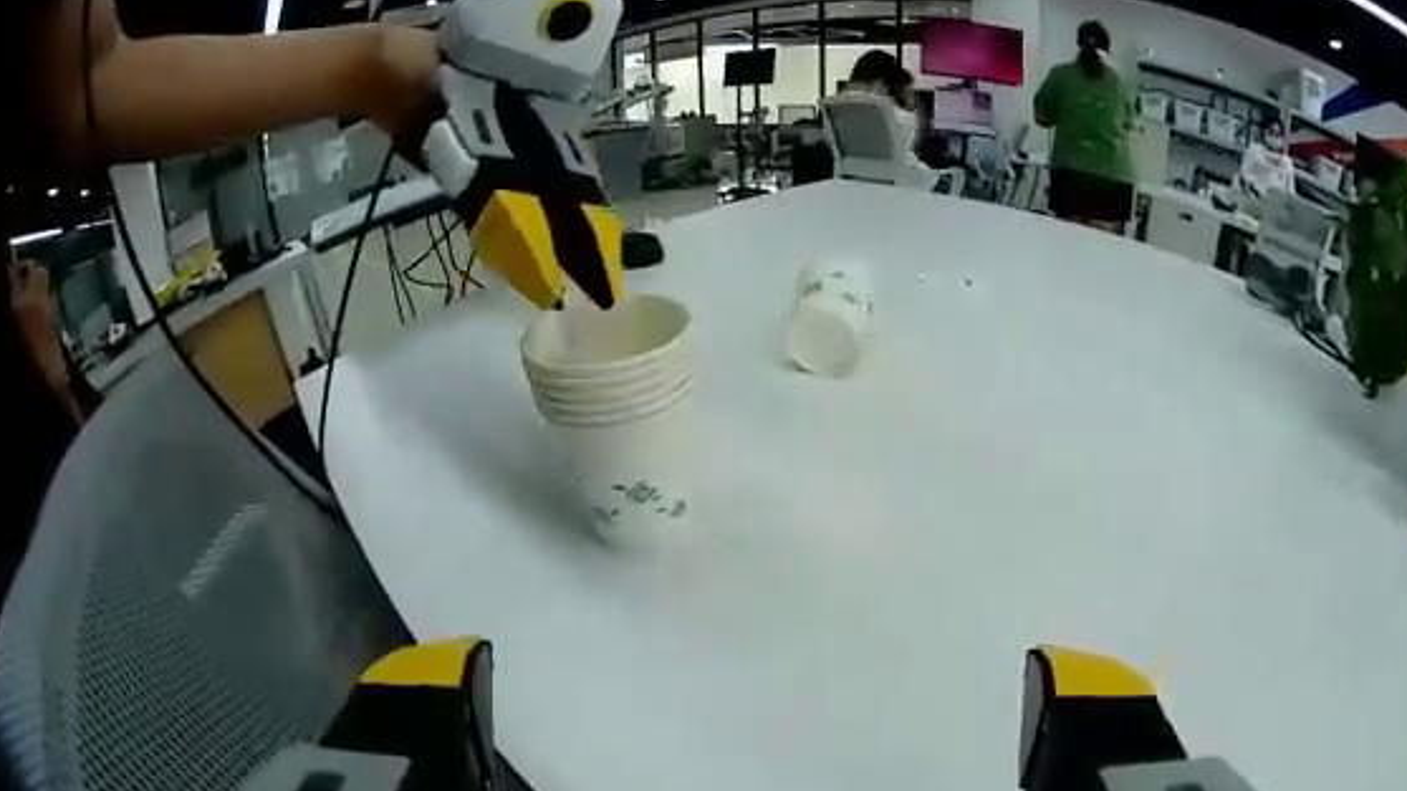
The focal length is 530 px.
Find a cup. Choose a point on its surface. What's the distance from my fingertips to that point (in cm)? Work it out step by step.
Where the fingertips would meet: pixel (798, 613), depth: about 12.8 cm
Cup: pixel (829, 324), depth: about 36.8 cm
Forward = object depth - fingertip depth = 36.8 - 12.8 = 24.0 cm
Right of the fingertips: about 4.1 cm
Down from the fingertips: about -10.5 cm
Total distance = sqrt(forward^2 + right^2 + down^2) = sqrt(24.0^2 + 4.1^2 + (-10.5)^2) = 26.5 cm
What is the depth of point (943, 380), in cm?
38.8
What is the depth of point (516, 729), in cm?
16.5
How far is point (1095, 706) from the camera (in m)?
0.070
